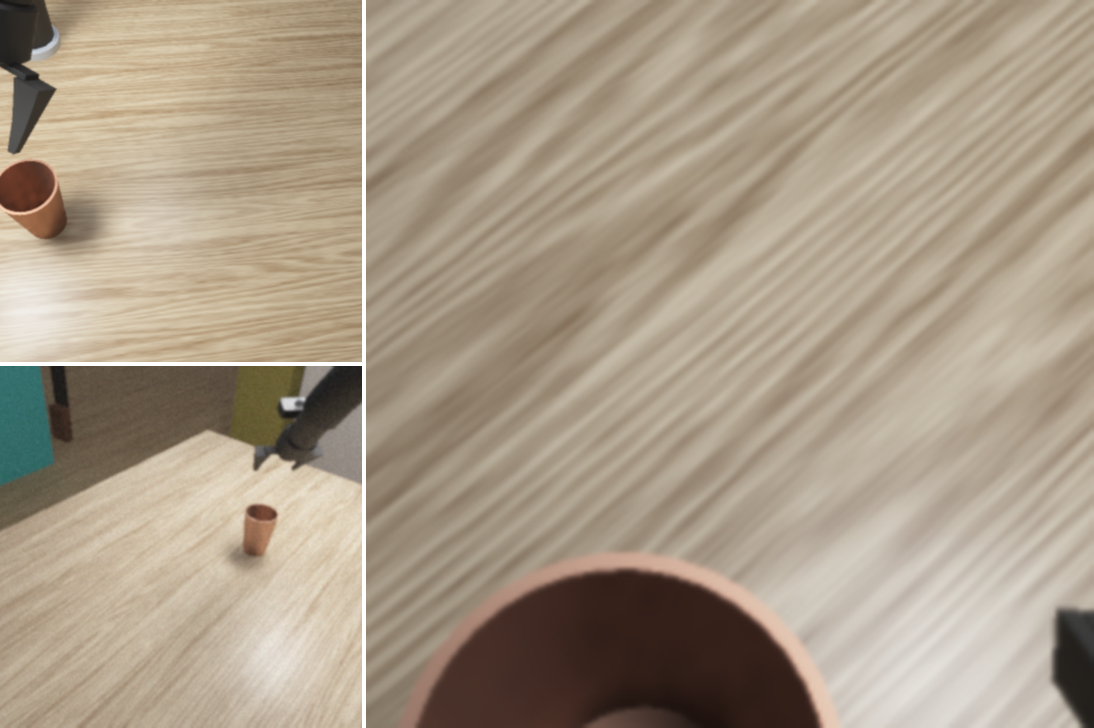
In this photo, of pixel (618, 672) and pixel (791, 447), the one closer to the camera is pixel (618, 672).
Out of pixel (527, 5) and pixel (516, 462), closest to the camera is pixel (516, 462).
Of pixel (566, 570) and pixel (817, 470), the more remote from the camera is pixel (817, 470).
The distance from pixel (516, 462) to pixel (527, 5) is 16 centimetres.
